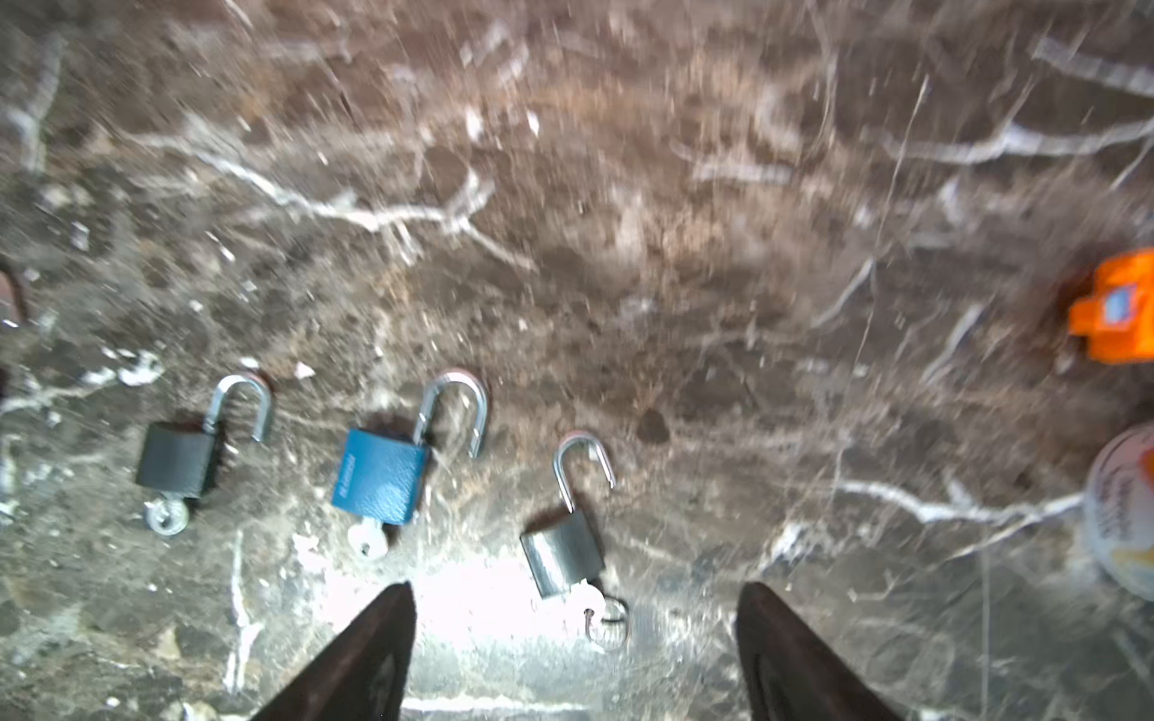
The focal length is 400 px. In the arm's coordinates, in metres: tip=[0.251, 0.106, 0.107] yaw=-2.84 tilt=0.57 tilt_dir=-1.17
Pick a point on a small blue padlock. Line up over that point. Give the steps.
Small blue padlock: pixel (382, 467)
Going straight down, the gripper lands at: (579, 512)
Error right in the picture ≈ -0.089 m
Error up in the picture ≈ 0.020 m
Picture right, in the arm's axes = (cos(yaw), sin(yaw)) = (cos(-2.84), sin(-2.84)) = (-0.955, -0.297)
Picture up, in the arm's axes = (-sin(yaw), cos(yaw)) = (0.297, -0.955)
Move = error right × picture right + error up × picture up = -0.089 × (-0.955, -0.297) + 0.020 × (0.297, -0.955) = (0.091, 0.007) m
Goal = tip + move = (0.251, 0.106) + (0.091, 0.007) = (0.342, 0.113) m
Length of the move = √(0.091² + 0.007²) = 0.091 m
Lined up to begin with (within 0.02 m)? 0.091 ≥ 0.02, so no
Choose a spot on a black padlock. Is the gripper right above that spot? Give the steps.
Black padlock: pixel (178, 456)
Going straight down, the gripper lands at: (579, 512)
Error right in the picture ≈ -0.188 m
Error up in the picture ≈ 0.024 m
Picture right, in the arm's axes = (cos(yaw), sin(yaw)) = (cos(-2.84), sin(-2.84)) = (-0.955, -0.297)
Picture up, in the arm's axes = (-sin(yaw), cos(yaw)) = (0.297, -0.955)
Move = error right × picture right + error up × picture up = -0.188 × (-0.955, -0.297) + 0.024 × (0.297, -0.955) = (0.187, 0.033) m
Goal = tip + move = (0.251, 0.106) + (0.187, 0.033) = (0.438, 0.139) m
Length of the move = √(0.187² + 0.033²) = 0.190 m
Lined up (within 0.02 m)? 0.190 ≥ 0.02, so no
